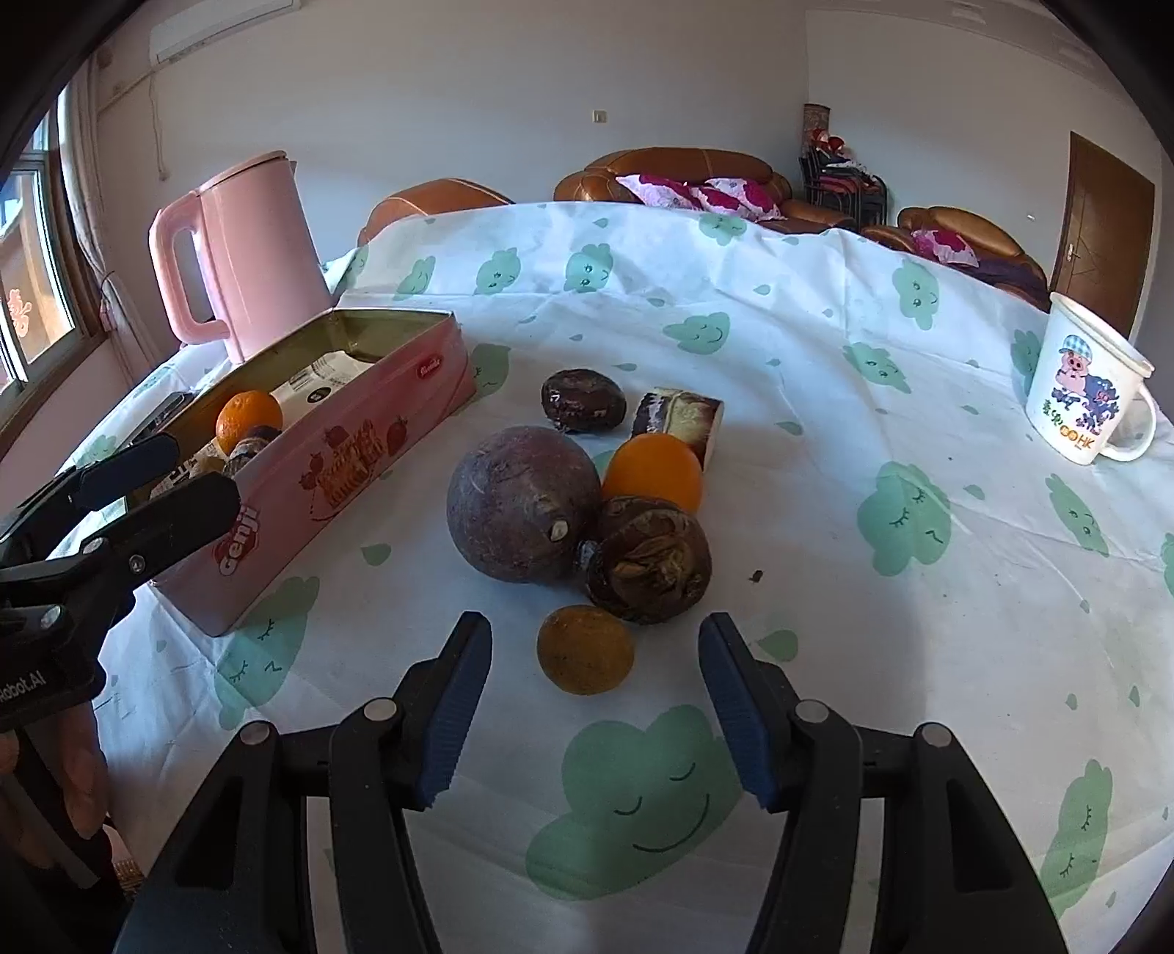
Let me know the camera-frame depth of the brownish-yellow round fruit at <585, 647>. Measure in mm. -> Approx. 115 millimeters.
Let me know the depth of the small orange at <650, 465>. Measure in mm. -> Approx. 147 millimeters.
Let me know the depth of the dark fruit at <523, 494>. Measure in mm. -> Approx. 122 millimeters.
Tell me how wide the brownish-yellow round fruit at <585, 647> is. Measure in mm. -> Approx. 26 millimeters.
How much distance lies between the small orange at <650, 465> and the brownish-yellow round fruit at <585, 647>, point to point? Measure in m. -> Approx. 0.063 meters.
